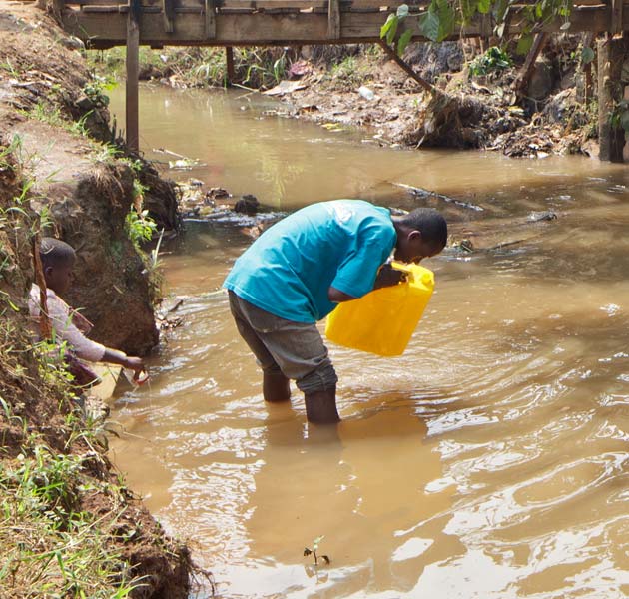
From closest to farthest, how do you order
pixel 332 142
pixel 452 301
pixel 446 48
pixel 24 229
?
pixel 24 229 → pixel 452 301 → pixel 332 142 → pixel 446 48

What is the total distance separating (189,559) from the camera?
118 inches

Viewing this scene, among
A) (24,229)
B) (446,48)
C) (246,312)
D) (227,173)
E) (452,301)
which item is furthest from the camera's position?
(446,48)

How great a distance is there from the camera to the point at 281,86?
827 inches

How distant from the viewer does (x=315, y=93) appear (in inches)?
765

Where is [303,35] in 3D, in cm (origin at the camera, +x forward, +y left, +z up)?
(1028, 13, 291)

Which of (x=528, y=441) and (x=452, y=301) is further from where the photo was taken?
(x=452, y=301)

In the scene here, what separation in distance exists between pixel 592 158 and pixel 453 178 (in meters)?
2.33

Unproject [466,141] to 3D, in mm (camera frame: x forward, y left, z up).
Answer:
(14039, -2294, 2384)

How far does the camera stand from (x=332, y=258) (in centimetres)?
404

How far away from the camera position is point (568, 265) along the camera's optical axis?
742 centimetres

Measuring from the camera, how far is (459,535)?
345cm

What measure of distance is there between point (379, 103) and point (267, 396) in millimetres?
13547

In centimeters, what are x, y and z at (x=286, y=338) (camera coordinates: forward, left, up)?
(414, 13, -18)

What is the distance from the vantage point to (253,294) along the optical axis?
4.06m

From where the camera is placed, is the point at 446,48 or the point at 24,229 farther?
the point at 446,48

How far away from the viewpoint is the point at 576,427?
438cm

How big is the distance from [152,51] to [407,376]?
68.8 ft

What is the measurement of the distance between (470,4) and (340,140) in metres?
11.4

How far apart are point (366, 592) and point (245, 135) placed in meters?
13.1

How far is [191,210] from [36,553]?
772 centimetres

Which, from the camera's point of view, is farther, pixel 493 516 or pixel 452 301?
pixel 452 301

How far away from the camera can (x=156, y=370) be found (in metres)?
5.35
